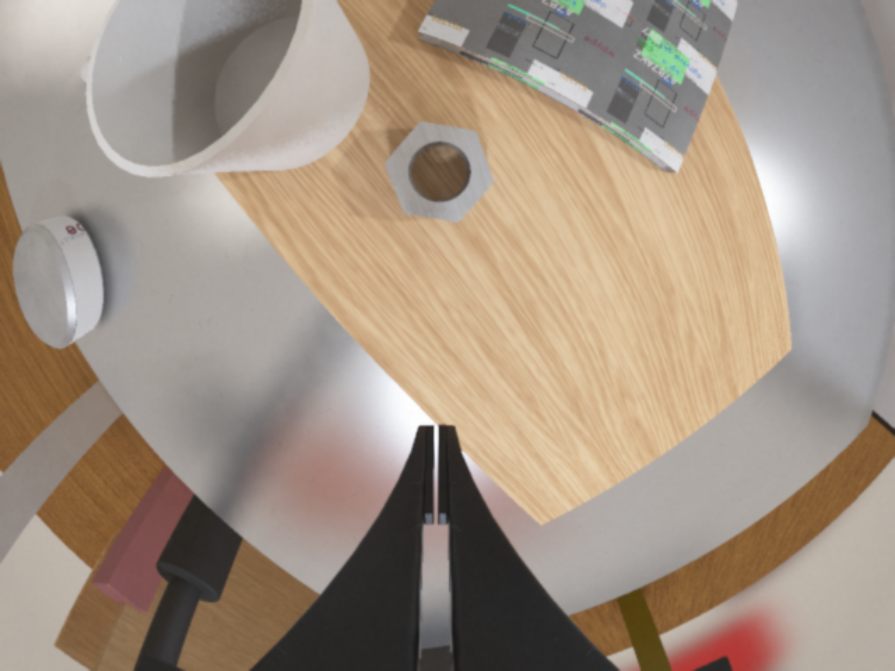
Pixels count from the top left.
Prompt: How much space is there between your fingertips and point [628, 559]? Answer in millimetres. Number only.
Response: 343

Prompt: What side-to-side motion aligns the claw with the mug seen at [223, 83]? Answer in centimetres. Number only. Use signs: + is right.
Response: -10.3

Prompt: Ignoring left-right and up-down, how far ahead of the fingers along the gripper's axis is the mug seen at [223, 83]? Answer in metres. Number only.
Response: 0.082

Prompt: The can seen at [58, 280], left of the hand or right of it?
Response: left

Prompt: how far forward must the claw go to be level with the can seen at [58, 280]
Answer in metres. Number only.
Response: 0.046

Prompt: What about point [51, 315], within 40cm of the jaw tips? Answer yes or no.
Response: Yes.

